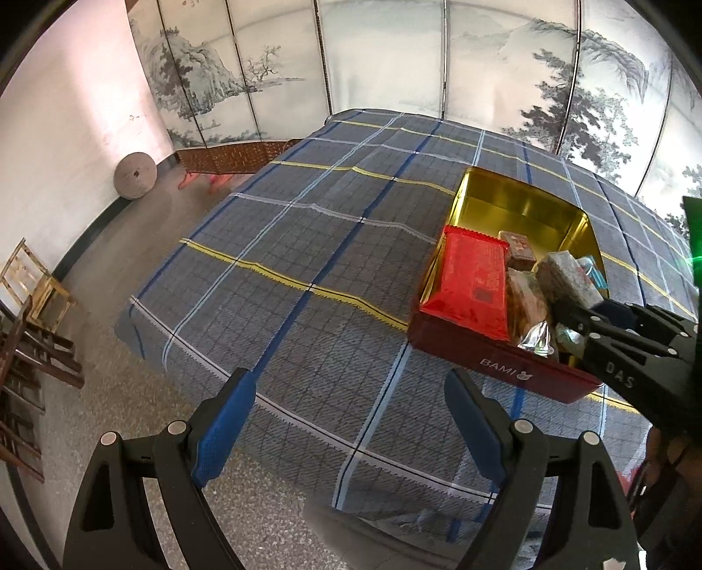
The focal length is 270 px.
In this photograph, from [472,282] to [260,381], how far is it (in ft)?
0.581

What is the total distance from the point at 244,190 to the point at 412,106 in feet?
3.012

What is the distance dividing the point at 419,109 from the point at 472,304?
1095mm

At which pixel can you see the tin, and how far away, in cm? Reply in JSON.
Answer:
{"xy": [518, 206], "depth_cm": 29.0}

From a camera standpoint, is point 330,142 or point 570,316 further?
point 330,142

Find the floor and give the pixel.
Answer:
(110,263)

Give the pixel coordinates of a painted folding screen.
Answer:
[439,66]

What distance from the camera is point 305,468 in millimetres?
162

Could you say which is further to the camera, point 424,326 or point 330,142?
point 330,142

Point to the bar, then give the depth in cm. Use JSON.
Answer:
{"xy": [566, 276], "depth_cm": 15.6}

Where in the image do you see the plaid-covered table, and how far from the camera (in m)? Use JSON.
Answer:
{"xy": [307, 246], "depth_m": 0.288}

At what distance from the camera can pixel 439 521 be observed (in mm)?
141

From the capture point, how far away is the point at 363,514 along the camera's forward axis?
0.531ft

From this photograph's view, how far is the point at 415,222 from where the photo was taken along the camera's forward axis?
295 mm

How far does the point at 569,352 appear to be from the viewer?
16.4cm

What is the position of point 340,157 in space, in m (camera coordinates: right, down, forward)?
(-0.017, -0.239, 0.415)

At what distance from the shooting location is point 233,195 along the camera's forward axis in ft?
1.224

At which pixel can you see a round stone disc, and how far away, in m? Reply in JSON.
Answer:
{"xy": [135, 176], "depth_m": 1.751}

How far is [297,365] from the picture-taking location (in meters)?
0.206

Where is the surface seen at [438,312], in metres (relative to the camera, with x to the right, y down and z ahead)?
(0.056, 0.009, 0.164)

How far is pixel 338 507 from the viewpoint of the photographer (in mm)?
163

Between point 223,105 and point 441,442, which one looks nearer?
point 441,442

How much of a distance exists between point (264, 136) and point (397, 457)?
160.1cm
